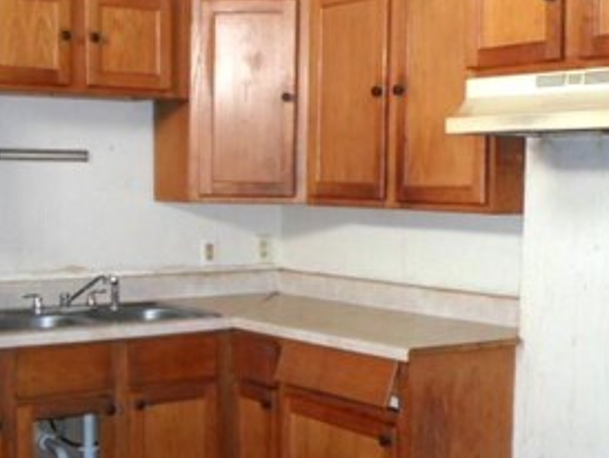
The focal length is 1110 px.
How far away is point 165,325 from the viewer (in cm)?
384

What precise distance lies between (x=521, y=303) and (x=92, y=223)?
1.79 m

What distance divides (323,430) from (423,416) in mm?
440

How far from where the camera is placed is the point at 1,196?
4144 millimetres

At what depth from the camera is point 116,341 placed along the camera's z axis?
12.2ft

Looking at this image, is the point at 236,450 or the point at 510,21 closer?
the point at 510,21

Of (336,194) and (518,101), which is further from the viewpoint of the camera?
(336,194)

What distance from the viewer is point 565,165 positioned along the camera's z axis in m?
3.26

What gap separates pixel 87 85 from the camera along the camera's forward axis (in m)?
3.97

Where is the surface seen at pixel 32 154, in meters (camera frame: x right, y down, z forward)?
(-1.02, -0.28, 4.20)

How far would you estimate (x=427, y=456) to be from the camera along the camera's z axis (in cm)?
323

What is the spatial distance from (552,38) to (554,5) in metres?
0.08

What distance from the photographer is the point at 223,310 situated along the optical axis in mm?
4208

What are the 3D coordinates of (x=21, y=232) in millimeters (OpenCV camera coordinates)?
(-1066, 14, 4185)

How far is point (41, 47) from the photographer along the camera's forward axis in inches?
152

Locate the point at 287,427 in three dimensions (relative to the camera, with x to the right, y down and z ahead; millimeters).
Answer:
(-56, 667, 3700)

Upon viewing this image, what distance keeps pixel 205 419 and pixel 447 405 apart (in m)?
1.03

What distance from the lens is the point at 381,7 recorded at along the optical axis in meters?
3.77

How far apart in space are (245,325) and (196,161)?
0.71m

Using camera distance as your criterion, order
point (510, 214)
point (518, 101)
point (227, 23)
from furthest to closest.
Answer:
point (227, 23) > point (510, 214) > point (518, 101)

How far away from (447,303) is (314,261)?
882 millimetres

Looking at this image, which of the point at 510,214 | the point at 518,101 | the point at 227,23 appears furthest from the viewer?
the point at 227,23
